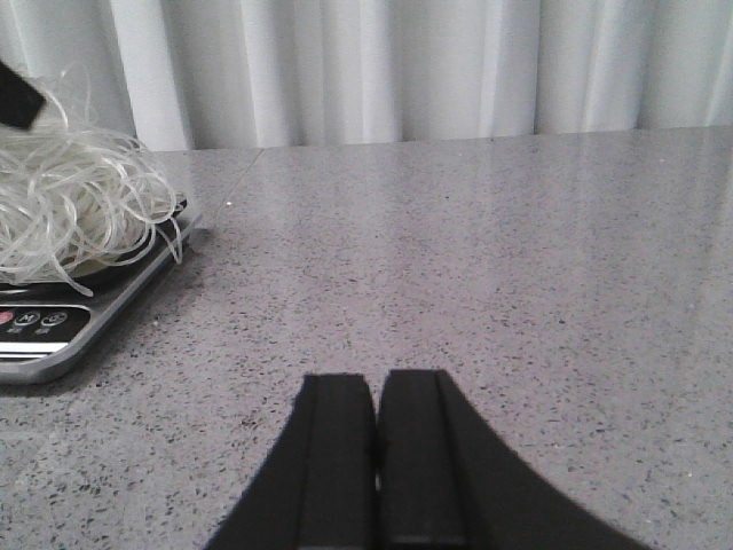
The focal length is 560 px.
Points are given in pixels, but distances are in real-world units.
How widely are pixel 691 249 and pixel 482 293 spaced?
159mm

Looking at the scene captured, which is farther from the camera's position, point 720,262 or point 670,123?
point 670,123

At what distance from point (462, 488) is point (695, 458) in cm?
19.1

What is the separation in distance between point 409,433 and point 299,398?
0.071 ft

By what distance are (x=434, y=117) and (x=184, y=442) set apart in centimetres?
56.2

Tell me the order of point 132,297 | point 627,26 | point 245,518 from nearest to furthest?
point 245,518, point 132,297, point 627,26

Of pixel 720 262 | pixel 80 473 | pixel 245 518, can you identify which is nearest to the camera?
pixel 245 518

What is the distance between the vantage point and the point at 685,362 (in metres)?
0.28

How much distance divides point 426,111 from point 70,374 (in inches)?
21.21

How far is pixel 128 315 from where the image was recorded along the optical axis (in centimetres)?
33.6

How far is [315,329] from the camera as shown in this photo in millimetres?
316

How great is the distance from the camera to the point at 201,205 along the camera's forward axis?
0.51 metres

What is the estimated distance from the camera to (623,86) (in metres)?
0.67

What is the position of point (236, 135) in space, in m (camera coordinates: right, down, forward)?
(-0.161, -0.161, 0.721)

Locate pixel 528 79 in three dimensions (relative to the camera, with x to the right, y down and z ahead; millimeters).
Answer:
(198, -217, 676)

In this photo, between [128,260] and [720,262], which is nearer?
[128,260]

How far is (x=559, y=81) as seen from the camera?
0.69 metres

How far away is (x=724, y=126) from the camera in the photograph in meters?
0.68

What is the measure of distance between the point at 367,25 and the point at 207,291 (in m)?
0.41

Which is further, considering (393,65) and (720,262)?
(393,65)

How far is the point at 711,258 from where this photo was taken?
0.37m

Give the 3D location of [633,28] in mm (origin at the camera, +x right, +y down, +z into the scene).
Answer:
(306, -263, 642)

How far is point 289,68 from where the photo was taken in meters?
0.68
